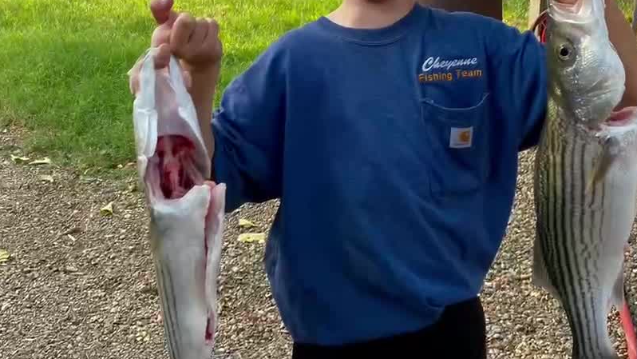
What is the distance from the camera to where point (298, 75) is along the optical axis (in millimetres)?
1943

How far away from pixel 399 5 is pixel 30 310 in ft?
9.40

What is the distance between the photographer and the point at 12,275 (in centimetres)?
449

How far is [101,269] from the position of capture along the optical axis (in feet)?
14.7

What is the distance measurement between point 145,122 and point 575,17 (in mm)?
820

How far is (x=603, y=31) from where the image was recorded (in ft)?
5.33

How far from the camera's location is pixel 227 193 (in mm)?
1971

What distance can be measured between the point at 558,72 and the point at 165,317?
867 millimetres

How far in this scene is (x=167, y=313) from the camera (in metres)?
1.59

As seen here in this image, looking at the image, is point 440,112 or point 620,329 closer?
point 440,112

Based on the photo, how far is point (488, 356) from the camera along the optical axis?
362 cm

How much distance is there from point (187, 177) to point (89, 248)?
3238 millimetres

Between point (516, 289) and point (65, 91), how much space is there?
4189 millimetres

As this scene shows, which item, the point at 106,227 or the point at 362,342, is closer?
the point at 362,342

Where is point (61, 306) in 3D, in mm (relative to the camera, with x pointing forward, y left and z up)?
(4196, 1203, -594)

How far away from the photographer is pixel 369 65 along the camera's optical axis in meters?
1.93

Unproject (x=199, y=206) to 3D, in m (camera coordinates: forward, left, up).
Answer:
(1.50, 0.20, -0.05)

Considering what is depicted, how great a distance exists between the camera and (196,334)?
1.60 m

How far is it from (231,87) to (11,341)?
240cm

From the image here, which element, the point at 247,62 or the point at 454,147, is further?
the point at 247,62

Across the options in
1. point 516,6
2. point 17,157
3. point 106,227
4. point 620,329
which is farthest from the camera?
point 516,6

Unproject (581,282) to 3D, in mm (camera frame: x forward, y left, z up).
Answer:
(1795, -543, -213)

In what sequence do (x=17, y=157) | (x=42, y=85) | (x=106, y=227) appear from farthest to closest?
1. (x=42, y=85)
2. (x=17, y=157)
3. (x=106, y=227)
